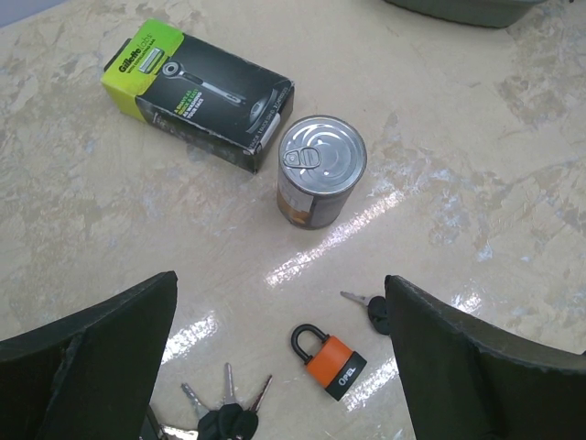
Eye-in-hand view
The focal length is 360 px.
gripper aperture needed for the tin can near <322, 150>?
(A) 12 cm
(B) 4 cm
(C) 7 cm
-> (C) 7 cm
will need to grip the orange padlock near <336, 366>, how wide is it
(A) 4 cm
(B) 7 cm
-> (A) 4 cm
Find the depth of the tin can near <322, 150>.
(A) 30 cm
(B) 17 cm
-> (A) 30 cm
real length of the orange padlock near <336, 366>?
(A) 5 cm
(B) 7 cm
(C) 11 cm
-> (B) 7 cm
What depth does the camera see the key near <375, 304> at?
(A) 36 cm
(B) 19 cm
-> (A) 36 cm
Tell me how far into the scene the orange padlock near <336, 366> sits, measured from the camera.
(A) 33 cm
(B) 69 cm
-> (A) 33 cm
